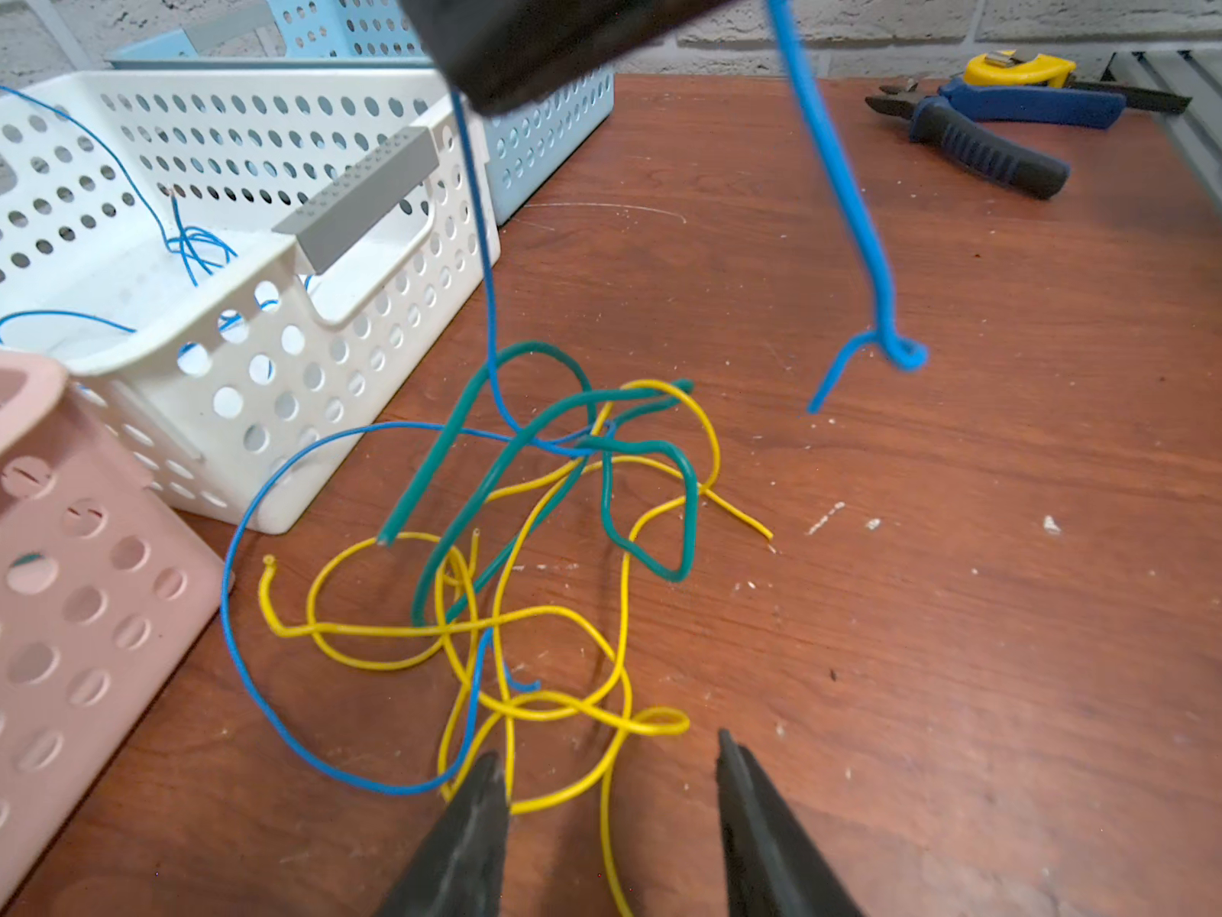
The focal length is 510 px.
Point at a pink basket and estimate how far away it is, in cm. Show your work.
Position in the image: (56, 581)
Edges: (58, 363), (58, 828)
Size in pixels = 828 − 363 = 465 px
True size ≈ 10.8 cm
Distance = focal length × true size / size in pixels = 510 × 10.8 / 465 = 11.8 cm
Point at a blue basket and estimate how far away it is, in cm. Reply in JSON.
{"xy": [341, 33], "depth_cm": 46.0}
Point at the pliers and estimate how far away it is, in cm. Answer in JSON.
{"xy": [942, 116], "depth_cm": 32.1}
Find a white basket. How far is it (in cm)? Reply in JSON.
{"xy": [213, 409], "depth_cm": 15.0}
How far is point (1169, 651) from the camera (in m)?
0.142
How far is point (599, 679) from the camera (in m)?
0.149
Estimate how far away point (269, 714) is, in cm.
15.0
